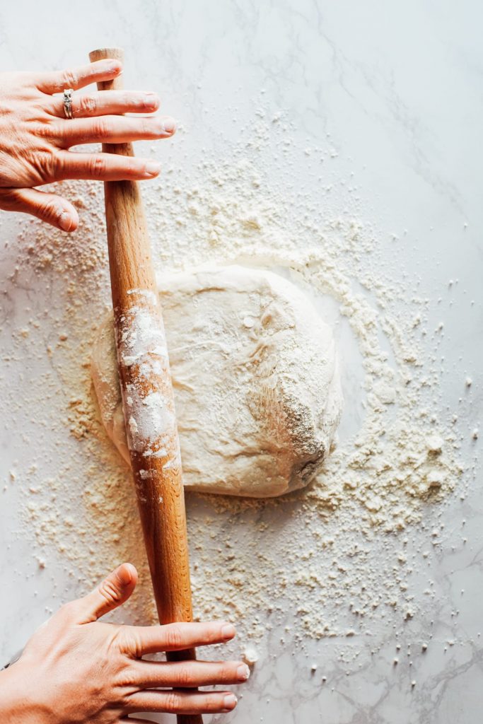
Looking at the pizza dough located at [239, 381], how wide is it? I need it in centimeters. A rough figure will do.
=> Just about 16 cm.
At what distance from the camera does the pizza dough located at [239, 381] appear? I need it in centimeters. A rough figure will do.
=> Looks like 61 cm.
